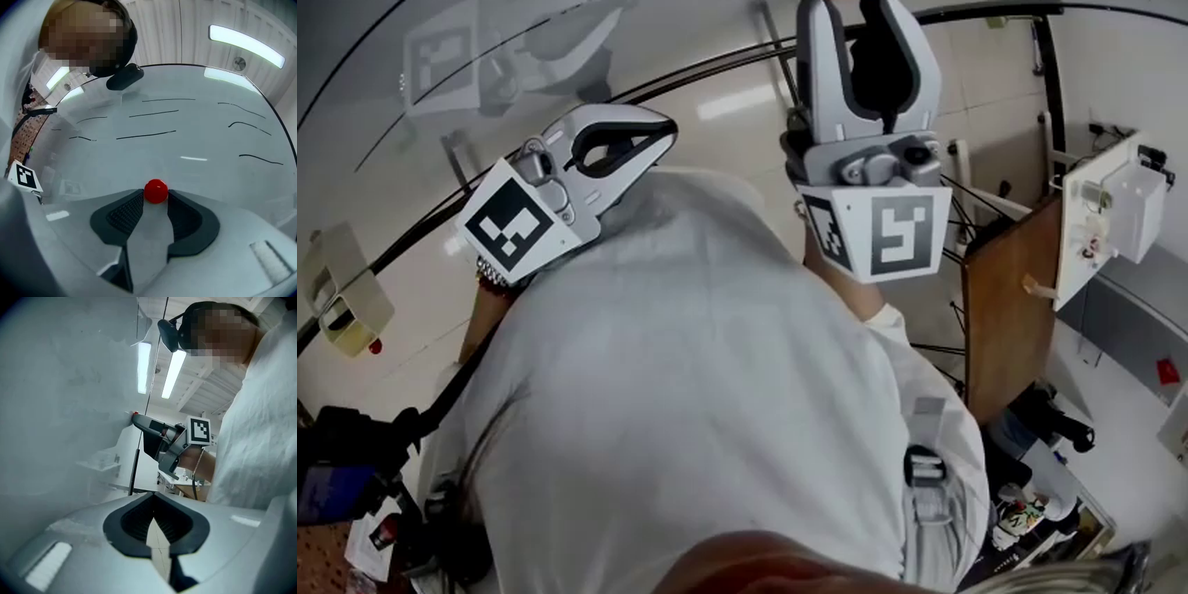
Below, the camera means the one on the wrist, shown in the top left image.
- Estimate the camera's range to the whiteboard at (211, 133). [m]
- 0.170m.
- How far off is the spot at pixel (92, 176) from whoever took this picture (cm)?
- 18.9cm.
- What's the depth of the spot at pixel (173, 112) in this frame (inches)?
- 8.8in.
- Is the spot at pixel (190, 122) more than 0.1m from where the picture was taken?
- Yes.
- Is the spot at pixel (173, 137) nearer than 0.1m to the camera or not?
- No.
